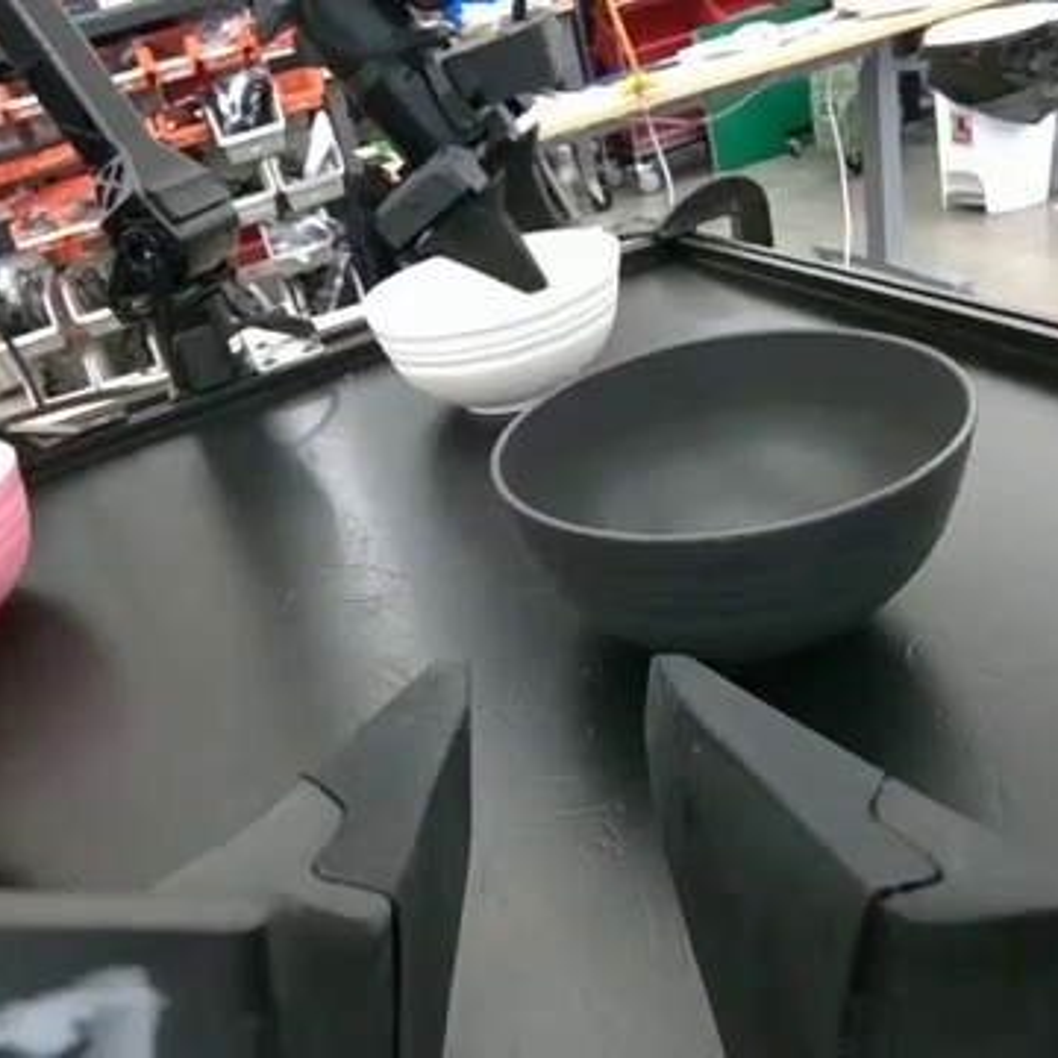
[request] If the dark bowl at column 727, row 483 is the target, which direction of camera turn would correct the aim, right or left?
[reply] right
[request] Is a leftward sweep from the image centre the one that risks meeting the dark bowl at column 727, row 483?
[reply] no
